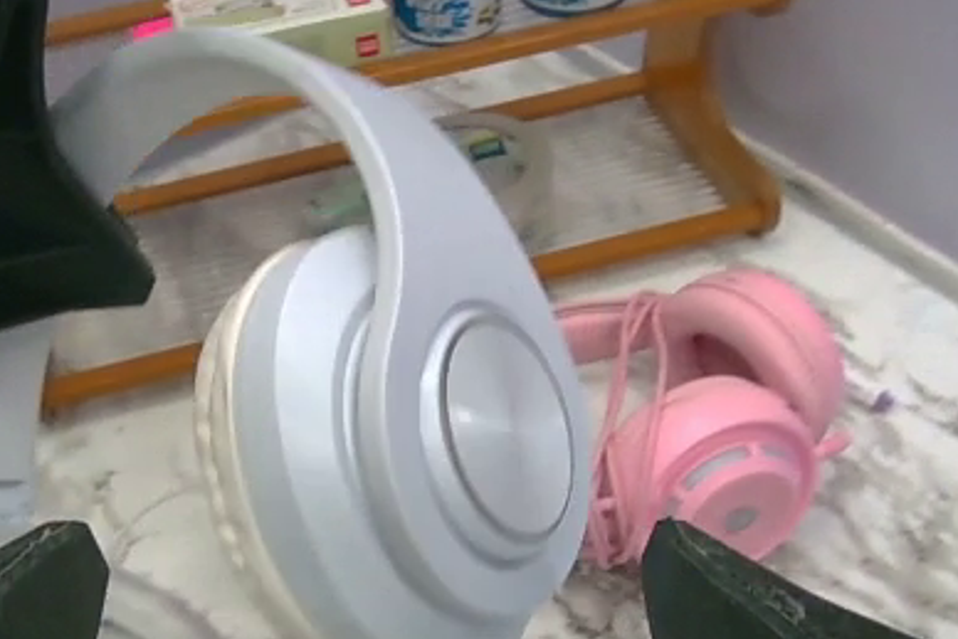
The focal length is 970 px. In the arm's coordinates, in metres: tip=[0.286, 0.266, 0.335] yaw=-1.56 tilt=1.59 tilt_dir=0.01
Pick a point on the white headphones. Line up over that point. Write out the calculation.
White headphones: at (398, 435)
Where the gripper would land: (370, 607)
Gap right in the image ≈ 0.006 m
Gap up in the image ≈ 0.019 m
Image right, in the arm's axes = (cos(yaw), sin(yaw)) = (cos(-1.56), sin(-1.56)) = (0.011, -1.000)
Image up, in the arm's axes = (-sin(yaw), cos(yaw)) = (1.000, 0.011)
Move = gap right * image right + gap up * image up = 0.006 * (0.011, -1.000) + 0.019 * (1.000, 0.011) = (0.019, -0.006) m
Target = tip + move = (0.286, 0.266) + (0.019, -0.006) = (0.305, 0.260) m
Length of the move = sqrt(0.019^2 + (-0.006)^2) = 0.01992 m
Lined up before the move (within 0.02 m)? 0.01992 < 0.02, so yes
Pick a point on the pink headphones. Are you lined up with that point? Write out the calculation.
Pink headphones: at (722, 455)
Where the gripper would land: (370, 607)
Gap right in the image ≈ 0.136 m
Gap up in the image ≈ 0.189 m
Image right, in the arm's axes = (cos(yaw), sin(yaw)) = (cos(-1.56), sin(-1.56)) = (0.011, -1.000)
Image up, in the arm's axes = (-sin(yaw), cos(yaw)) = (1.000, 0.011)
Move = gap right * image right + gap up * image up = 0.136 * (0.011, -1.000) + 0.189 * (1.000, 0.011) = (0.190, -0.134) m
Target = tip + move = (0.286, 0.266) + (0.190, -0.134) = (0.476, 0.132) m
Length of the move = sqrt(0.190^2 + (-0.134)^2) = 0.232 m
Lined up (within 0.02 m)? 0.232 >= 0.02, so no
